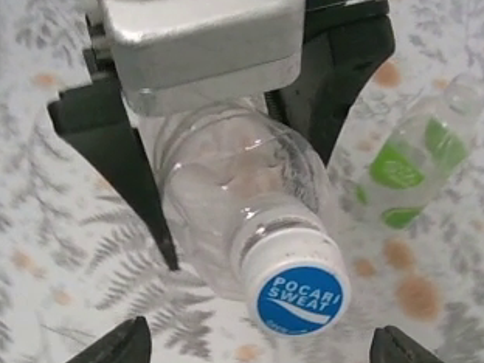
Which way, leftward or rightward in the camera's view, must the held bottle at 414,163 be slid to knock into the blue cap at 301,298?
Leftward.
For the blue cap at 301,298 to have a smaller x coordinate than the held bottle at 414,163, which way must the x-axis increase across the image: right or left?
Right.
